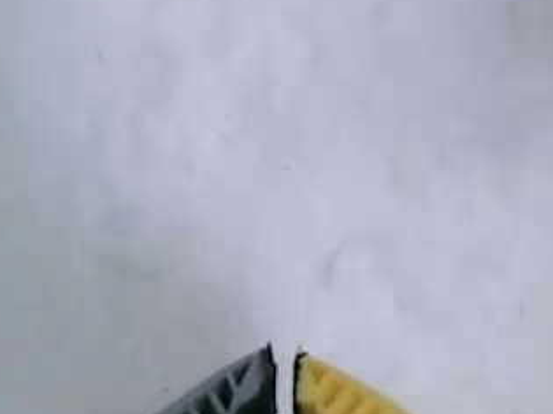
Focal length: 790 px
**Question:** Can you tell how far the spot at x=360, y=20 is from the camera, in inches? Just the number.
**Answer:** 6.5

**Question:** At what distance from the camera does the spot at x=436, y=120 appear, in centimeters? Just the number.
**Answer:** 15.8

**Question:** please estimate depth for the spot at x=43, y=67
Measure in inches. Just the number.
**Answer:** 6.8

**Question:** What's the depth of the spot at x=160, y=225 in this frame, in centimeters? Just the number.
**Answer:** 16.3

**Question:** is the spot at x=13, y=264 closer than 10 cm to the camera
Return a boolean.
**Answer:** False

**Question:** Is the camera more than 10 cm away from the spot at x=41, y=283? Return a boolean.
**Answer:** True

